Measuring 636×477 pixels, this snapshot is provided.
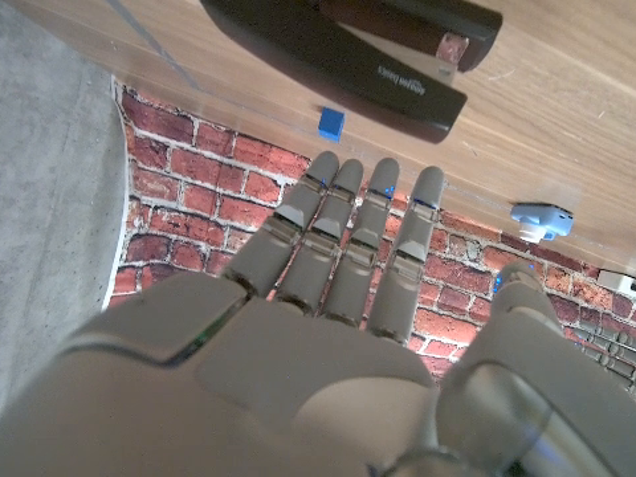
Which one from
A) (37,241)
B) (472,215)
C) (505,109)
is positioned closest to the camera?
(505,109)

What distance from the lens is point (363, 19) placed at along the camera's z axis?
15.3 cm

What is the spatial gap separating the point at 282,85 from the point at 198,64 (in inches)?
4.63

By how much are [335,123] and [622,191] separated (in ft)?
1.005

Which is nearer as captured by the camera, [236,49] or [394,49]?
[394,49]

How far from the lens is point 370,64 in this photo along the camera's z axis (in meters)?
0.147

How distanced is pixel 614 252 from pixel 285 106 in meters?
0.668

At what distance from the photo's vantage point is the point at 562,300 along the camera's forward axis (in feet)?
2.468

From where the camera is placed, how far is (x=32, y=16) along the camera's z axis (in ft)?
1.545

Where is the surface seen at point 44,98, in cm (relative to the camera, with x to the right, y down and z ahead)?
(-42.4, -20.3, 53.9)

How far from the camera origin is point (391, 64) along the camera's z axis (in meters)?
0.145

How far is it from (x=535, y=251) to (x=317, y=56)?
0.874 meters

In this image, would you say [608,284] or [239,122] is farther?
[608,284]

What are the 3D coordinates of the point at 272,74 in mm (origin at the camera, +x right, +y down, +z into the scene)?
(-45, -158, 324)

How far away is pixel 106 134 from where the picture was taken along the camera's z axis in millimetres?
678

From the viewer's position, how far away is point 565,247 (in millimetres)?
643

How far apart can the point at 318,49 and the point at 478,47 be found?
0.270 feet

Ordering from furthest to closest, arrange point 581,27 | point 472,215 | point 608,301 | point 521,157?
point 608,301, point 472,215, point 521,157, point 581,27

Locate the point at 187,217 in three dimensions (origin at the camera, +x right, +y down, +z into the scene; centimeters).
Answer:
(-32.5, -4.7, 81.0)

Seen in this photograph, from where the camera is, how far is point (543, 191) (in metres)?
0.339

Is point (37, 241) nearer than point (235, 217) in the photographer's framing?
Yes

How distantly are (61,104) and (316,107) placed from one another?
0.469 m

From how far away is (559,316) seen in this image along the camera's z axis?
740 mm
